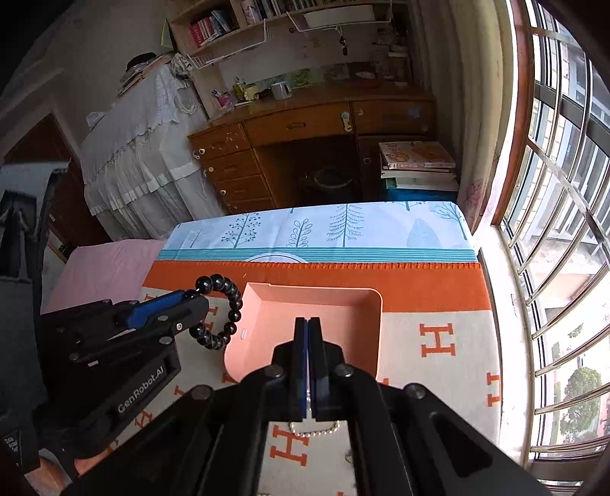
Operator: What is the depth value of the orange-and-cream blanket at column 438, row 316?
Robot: 260 mm
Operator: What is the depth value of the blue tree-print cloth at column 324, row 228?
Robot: 405 mm
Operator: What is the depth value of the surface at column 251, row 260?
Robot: 403 mm
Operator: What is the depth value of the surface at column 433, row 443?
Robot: 39 mm
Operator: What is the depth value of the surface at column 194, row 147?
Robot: 1030 mm
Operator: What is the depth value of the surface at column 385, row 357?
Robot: 251 mm
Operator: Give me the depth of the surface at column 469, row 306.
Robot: 252 mm
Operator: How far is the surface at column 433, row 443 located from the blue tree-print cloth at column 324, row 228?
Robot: 381 mm
